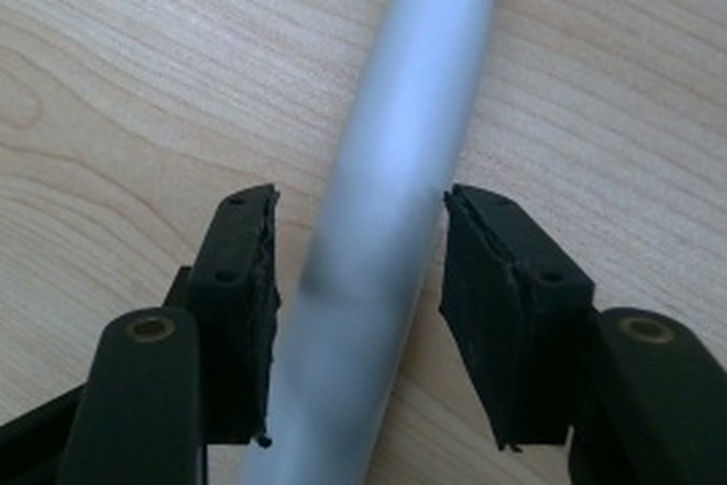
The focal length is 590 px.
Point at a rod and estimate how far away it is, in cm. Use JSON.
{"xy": [405, 133], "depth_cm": 9.5}
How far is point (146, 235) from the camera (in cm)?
13.9
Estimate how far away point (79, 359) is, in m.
0.14
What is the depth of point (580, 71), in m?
0.13
